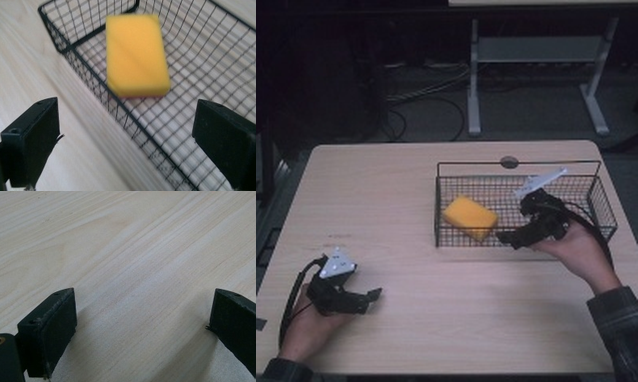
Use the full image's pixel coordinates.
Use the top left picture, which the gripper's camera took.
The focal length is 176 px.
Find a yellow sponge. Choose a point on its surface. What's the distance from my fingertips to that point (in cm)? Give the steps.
Where the fingertips would meet: pixel (122, 107), depth ≈ 11.2 cm
Yellow sponge: pixel (136, 54), depth ≈ 20.4 cm
Ahead = object depth − fingertip depth = 20.4 − 11.2 = 9.2 cm
Right of the fingertips ≈ 2.3 cm
Down from the fingertips ≈ -5.5 cm
Distance = √(ahead² + right² + down²) = √(9.2² + 2.3² + (-5.5)²) = 11.0 cm
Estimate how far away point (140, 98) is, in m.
0.216
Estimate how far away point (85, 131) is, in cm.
20.2
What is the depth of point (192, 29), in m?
0.256
